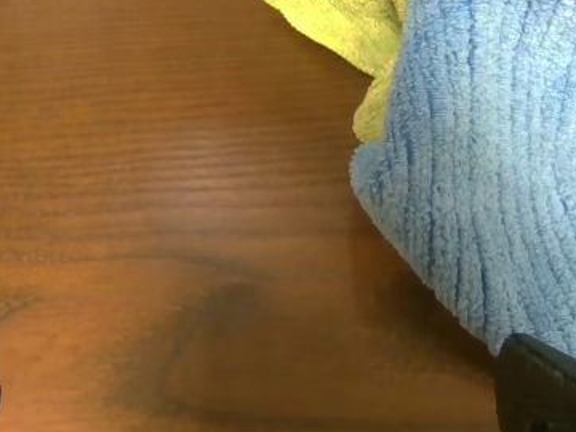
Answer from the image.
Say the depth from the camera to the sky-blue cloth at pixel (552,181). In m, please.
0.181
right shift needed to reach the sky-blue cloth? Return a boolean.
True
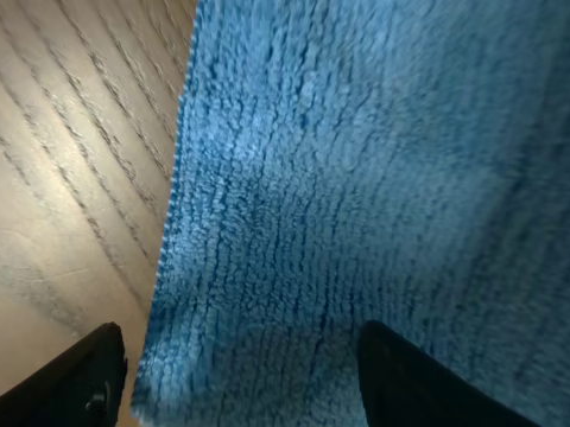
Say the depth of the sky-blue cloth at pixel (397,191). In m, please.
0.091
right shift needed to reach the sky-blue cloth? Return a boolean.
True
